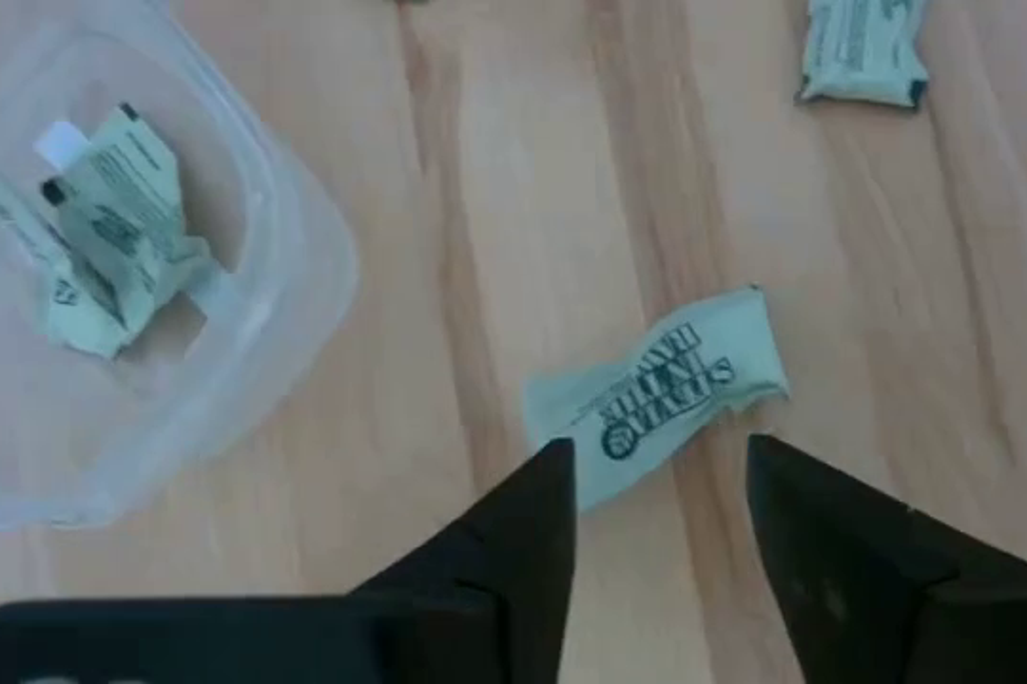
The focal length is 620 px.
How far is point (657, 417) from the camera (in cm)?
13.5
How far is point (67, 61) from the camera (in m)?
0.169
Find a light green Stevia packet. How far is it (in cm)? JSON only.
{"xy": [864, 65], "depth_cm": 13.6}
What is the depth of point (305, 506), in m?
0.150
